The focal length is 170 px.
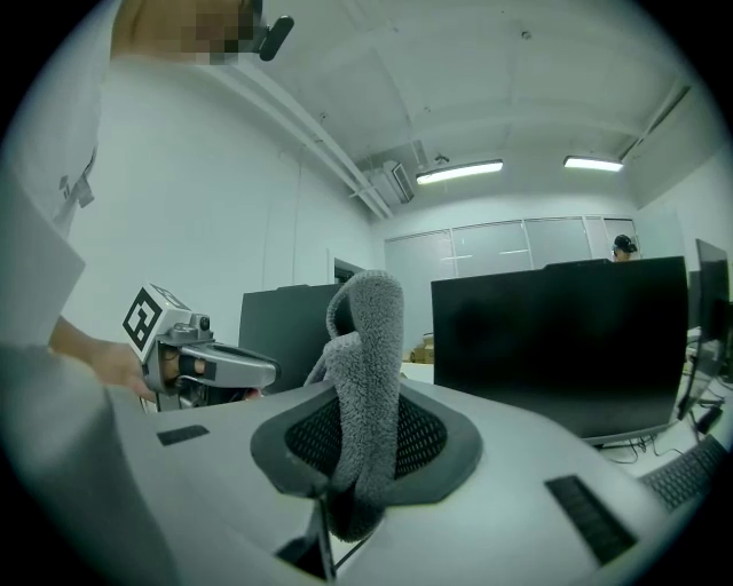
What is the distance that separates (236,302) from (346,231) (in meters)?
1.82

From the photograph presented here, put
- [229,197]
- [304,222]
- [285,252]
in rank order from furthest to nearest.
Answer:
[304,222], [285,252], [229,197]

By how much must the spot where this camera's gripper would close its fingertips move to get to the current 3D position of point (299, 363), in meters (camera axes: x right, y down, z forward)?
(-0.166, 0.128, 0.296)

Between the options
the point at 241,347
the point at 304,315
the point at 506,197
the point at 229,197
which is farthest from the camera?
the point at 506,197

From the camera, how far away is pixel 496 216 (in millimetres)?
2274

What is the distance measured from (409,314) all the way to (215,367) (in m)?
2.89

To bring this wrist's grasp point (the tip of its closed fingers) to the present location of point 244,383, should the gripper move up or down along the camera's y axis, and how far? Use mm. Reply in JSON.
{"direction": "down", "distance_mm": 41}

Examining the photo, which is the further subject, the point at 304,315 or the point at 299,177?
the point at 299,177

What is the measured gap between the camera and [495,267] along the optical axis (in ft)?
7.48

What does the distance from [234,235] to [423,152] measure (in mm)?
3042

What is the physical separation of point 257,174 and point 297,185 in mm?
498

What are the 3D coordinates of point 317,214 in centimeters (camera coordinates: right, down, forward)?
(-60.5, -93.8, 195.1)

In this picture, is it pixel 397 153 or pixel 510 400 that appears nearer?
pixel 510 400

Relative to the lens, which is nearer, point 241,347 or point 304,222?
point 241,347

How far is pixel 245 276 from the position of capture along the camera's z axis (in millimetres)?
1168

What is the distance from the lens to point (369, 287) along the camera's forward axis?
0.273ft

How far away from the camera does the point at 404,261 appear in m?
2.95

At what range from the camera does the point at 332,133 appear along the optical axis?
1.91m

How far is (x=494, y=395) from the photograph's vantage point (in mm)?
246

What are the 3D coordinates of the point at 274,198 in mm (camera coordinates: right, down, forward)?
(-882, -883, 1403)

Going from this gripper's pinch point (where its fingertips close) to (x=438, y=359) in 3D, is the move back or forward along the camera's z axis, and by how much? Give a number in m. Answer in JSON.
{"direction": "forward", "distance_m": 0.215}

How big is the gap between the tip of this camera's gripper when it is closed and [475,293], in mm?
276

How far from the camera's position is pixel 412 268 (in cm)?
288.8

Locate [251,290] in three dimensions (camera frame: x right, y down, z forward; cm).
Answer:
(-90.9, -1.4, 120.4)

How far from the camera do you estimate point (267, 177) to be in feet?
4.33

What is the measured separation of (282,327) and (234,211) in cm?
124.4

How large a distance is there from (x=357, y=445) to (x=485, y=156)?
12.668 feet
